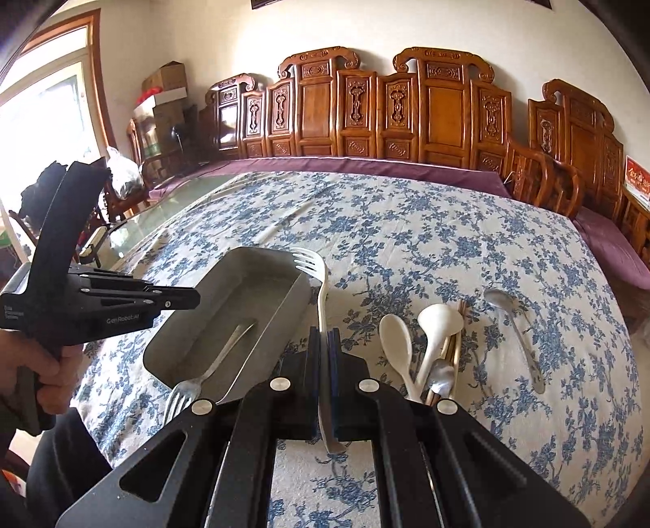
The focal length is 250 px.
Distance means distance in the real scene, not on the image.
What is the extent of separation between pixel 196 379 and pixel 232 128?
1.758m

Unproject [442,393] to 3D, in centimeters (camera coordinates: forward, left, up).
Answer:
(19.7, -11.1, -11.2)

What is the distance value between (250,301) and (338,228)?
0.686ft

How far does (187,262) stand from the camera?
0.415 metres

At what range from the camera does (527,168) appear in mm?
609

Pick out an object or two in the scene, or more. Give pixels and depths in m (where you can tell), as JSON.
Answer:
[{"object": "flowered worktop", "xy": [426, 244], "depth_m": 0.379}, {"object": "small metal spoon", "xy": [440, 376], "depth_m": 0.210}, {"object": "metal tray", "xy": [260, 293], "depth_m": 0.327}, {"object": "white plastic fork", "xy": [315, 268]}]

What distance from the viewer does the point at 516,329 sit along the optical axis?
0.769ft

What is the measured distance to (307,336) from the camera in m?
0.272

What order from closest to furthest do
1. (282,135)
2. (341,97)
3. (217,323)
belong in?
(217,323) < (341,97) < (282,135)

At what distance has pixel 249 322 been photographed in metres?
0.291

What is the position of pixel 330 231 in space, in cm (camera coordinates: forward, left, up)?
(43.5, -1.1, 7.5)

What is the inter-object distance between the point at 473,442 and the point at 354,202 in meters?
0.508

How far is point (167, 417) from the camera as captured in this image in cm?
19.5

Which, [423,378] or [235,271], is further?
[235,271]

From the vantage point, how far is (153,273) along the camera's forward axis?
1.328 feet

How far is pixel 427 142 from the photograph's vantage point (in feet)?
3.363

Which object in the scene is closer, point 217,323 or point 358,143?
point 217,323

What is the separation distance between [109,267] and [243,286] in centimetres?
43.5
